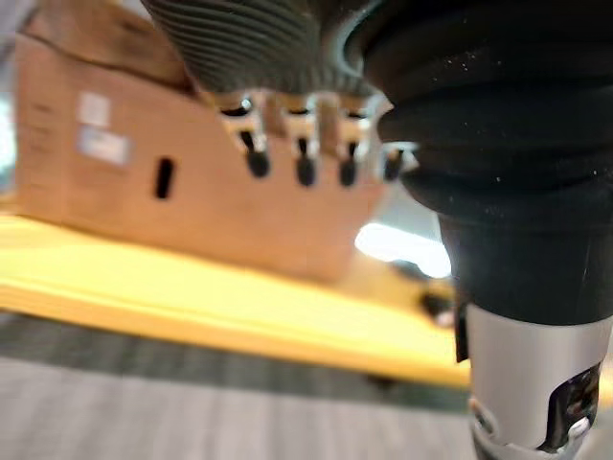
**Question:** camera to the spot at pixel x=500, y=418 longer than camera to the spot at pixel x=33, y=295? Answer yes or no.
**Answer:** No.

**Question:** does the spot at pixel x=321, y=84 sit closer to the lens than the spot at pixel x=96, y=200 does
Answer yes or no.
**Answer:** Yes.

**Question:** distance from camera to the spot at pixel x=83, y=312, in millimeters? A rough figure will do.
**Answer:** 377

